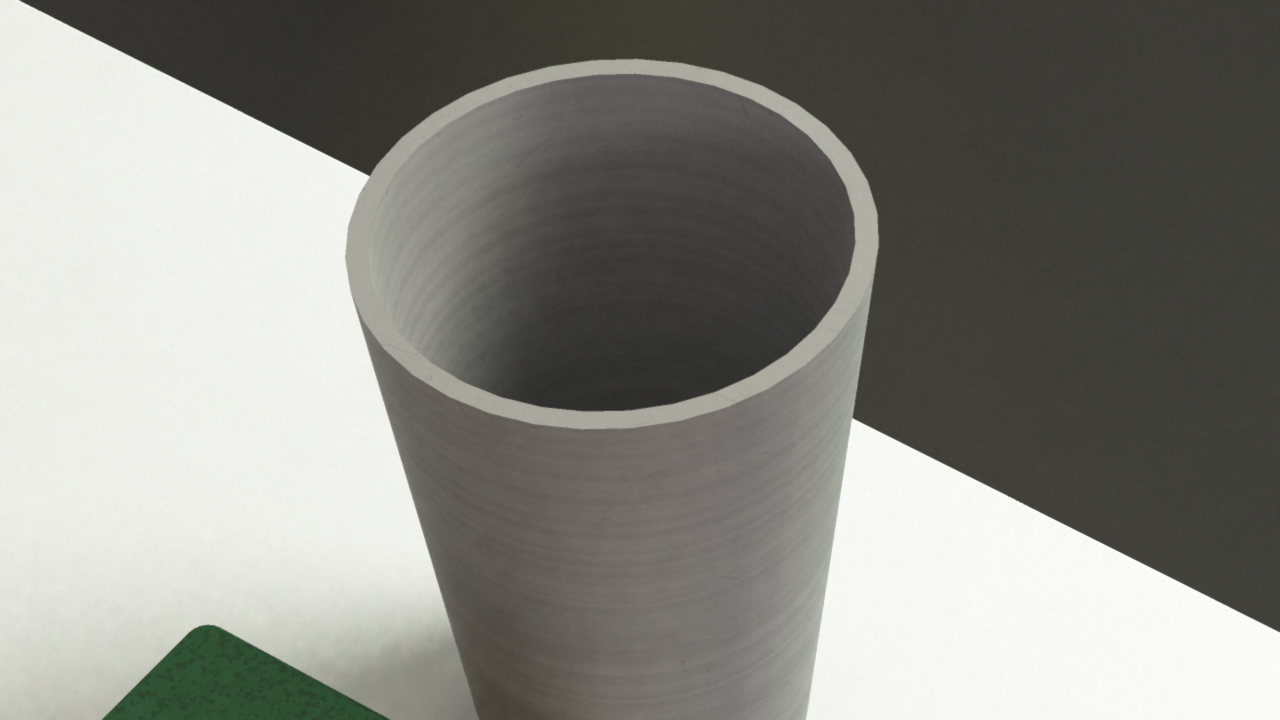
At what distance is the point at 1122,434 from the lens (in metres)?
1.419

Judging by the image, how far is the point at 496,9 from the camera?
1610 millimetres

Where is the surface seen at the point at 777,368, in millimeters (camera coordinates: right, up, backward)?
(17, -1, -466)

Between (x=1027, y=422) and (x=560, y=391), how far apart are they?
900 mm

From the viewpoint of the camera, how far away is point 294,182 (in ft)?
2.087

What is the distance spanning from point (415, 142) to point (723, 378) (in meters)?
0.064

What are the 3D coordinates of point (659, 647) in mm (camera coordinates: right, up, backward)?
(3, -38, -499)

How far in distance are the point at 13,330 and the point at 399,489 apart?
0.076 m

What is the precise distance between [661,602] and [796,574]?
0.023 metres

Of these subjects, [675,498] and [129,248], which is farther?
[129,248]

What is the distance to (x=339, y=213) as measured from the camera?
0.630m

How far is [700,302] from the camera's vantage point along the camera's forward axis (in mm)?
529

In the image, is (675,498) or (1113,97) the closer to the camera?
(675,498)

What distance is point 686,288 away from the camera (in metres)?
0.528

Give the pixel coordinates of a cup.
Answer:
[622, 304]

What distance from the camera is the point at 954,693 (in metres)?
0.552

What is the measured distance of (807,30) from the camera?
159.1 cm

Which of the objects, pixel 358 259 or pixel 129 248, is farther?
pixel 129 248
